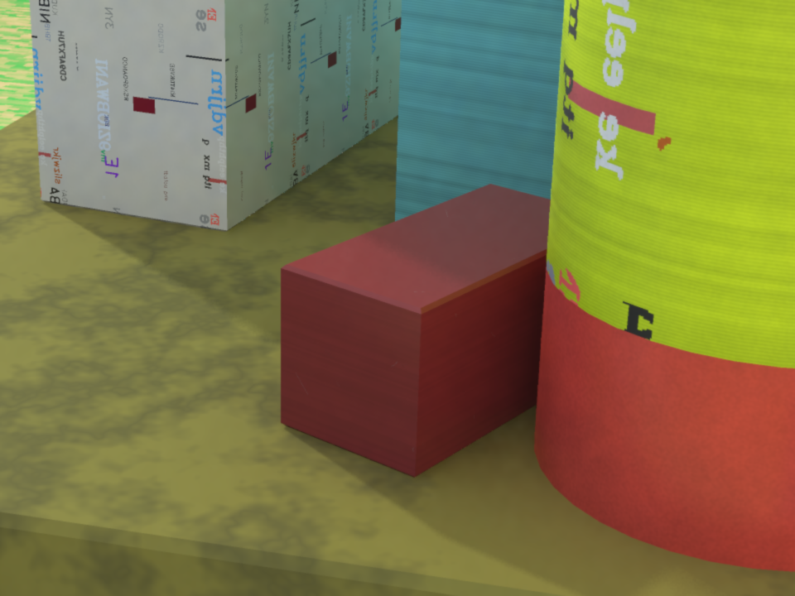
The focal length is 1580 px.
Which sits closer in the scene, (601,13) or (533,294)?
(601,13)

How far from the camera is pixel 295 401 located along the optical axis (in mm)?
327

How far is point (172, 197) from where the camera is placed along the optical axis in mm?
442

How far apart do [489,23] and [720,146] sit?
154mm

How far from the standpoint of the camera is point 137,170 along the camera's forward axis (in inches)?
17.46

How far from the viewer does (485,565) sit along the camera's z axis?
0.929 ft

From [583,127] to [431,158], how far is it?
14.6 cm

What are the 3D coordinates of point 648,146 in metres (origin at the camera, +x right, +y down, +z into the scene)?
(0.043, -0.026, 0.268)

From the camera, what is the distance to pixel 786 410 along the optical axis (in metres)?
0.273

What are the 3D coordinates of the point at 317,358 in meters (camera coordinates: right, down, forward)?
(-0.016, 0.012, 0.319)

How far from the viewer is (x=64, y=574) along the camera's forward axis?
0.969 feet

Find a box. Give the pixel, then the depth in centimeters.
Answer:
[418, 329], 30.0 centimeters

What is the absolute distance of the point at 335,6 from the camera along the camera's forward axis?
0.486 meters

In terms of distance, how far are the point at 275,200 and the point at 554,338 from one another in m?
0.179

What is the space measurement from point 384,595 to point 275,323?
0.115m

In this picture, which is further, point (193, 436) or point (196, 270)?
point (196, 270)

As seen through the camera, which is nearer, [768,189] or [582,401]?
[768,189]

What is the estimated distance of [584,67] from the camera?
0.917ft
